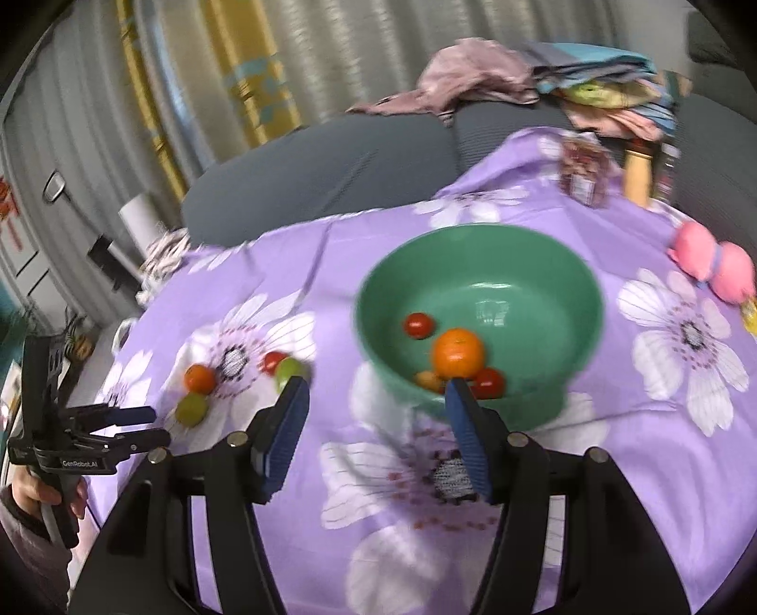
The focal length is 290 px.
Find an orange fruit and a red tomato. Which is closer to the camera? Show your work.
Orange fruit: pixel (458, 355), depth ≈ 22.4 cm
Red tomato: pixel (419, 325), depth ≈ 27.9 cm
Compare the depths: 22.4 < 27.9
Closer: orange fruit
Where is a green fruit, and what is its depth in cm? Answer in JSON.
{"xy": [190, 413], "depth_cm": 26.1}
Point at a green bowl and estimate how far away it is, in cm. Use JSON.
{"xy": [511, 285], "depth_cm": 28.9}
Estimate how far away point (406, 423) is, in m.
0.212
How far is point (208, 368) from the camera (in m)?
0.312
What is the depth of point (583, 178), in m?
0.392
